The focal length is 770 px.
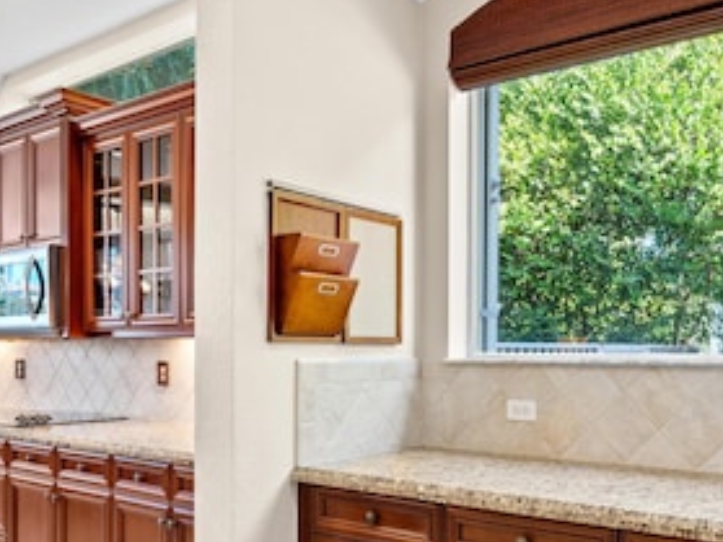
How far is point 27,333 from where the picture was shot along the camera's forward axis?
4.10 m

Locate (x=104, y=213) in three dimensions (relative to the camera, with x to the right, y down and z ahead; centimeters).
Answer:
(-120, -25, 393)

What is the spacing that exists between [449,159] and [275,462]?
1.34 metres

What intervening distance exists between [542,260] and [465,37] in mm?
888

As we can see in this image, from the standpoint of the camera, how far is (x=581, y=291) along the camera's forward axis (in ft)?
9.10

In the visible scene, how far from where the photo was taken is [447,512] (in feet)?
6.97

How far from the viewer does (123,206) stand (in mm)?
3747

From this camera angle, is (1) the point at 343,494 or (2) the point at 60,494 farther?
(2) the point at 60,494

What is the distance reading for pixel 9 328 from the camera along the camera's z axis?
4.21m

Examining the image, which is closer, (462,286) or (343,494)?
(343,494)

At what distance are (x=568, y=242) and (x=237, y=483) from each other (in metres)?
1.47

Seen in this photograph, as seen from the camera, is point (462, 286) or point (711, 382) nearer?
point (711, 382)

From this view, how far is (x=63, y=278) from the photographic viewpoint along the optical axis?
3978 mm

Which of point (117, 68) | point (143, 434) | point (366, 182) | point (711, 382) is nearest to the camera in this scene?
point (711, 382)

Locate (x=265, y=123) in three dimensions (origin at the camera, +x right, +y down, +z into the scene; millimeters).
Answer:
(-275, -439, 2474)

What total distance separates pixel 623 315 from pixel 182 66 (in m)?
2.49

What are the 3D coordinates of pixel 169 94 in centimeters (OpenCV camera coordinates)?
(-78, -73, 349)

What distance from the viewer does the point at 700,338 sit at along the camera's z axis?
2.44 metres

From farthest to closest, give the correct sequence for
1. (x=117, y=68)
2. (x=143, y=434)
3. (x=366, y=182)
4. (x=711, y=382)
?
(x=117, y=68)
(x=143, y=434)
(x=366, y=182)
(x=711, y=382)

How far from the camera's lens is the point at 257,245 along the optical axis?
242 centimetres

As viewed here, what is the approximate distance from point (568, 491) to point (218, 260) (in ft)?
4.02

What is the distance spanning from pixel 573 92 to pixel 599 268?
690 mm

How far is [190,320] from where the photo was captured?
335cm
